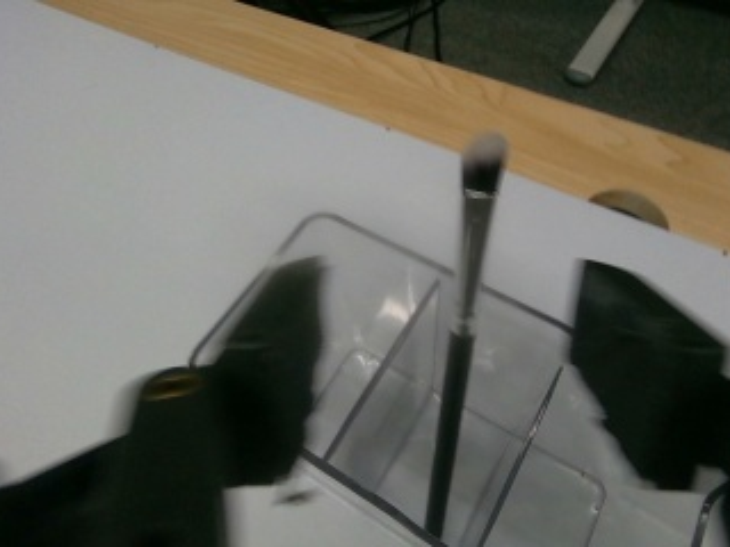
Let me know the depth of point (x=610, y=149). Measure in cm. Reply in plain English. The estimated depth of point (x=610, y=149) from the camera is 31.3 cm.
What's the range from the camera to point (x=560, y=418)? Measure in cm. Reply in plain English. The camera sees point (x=560, y=418) at a depth of 20.6 cm.
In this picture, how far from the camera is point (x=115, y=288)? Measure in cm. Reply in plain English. Point (x=115, y=288) is at a depth of 26.8 cm.
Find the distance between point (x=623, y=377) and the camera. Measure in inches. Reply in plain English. The camera is separated from point (x=623, y=377) by 3.0 in.
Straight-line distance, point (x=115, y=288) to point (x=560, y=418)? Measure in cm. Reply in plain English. Measured in 3D, the distance from point (x=115, y=288) to point (x=560, y=418) is 22.9 cm.
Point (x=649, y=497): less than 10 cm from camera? no
